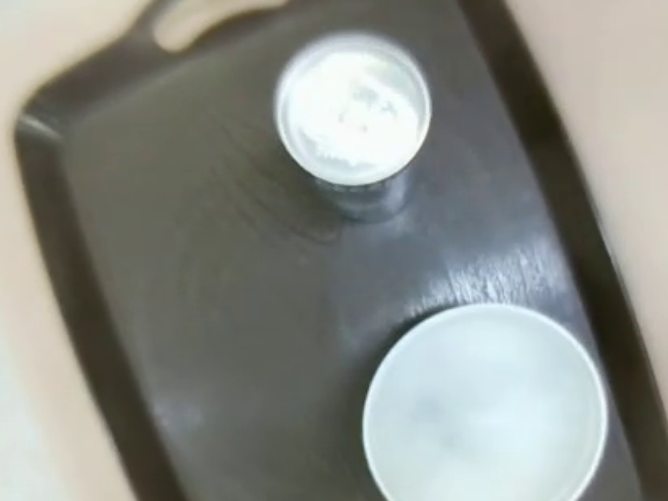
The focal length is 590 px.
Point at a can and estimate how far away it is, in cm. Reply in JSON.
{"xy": [353, 103], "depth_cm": 18.6}
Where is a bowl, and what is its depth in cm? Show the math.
Position in the image: (483, 425)
Edges: (363, 425), (607, 425)
Size in pixels = 607 - 363 = 244 px
Real size ≈ 11.8 cm
Depth = focal length · real size / size in pixels = 590 · 11.8 / 244 = 28.5 cm
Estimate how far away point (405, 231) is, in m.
0.307
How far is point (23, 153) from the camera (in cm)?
29.0
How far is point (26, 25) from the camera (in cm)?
29.9
